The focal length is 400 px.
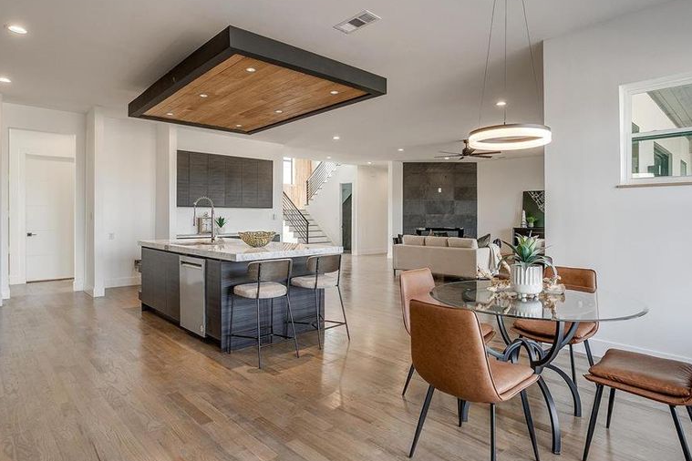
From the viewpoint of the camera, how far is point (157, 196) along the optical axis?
7342 mm

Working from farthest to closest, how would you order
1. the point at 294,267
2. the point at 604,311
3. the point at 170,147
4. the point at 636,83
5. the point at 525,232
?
the point at 525,232 > the point at 170,147 > the point at 294,267 > the point at 636,83 > the point at 604,311

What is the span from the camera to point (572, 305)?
7.24 ft

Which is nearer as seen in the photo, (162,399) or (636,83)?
(162,399)

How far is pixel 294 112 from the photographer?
16.6 ft

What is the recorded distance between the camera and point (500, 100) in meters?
5.73

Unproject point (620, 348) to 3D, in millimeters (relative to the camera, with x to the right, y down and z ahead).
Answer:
(2333, 1002, 3368)

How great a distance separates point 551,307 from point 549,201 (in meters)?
1.90

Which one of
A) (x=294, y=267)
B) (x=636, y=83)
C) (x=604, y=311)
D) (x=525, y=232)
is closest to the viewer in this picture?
(x=604, y=311)

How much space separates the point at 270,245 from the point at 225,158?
393 centimetres

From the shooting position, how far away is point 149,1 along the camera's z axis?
3.01 meters

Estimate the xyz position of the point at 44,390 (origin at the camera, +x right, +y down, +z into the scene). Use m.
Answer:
(-2.16, 1.14, 2.87)

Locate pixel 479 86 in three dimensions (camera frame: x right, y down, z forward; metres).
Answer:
(1.73, -1.88, 5.09)

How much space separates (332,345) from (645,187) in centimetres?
303

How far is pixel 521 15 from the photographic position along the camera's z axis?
3.24m

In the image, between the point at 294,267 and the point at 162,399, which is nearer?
the point at 162,399

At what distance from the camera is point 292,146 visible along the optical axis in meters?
9.32

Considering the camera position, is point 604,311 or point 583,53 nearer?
point 604,311

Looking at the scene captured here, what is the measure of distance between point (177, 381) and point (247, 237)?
1.49 meters

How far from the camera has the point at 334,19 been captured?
3.29 metres

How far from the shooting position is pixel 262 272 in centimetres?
341

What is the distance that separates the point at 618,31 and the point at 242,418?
13.6ft

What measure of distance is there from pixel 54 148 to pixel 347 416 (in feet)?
25.5
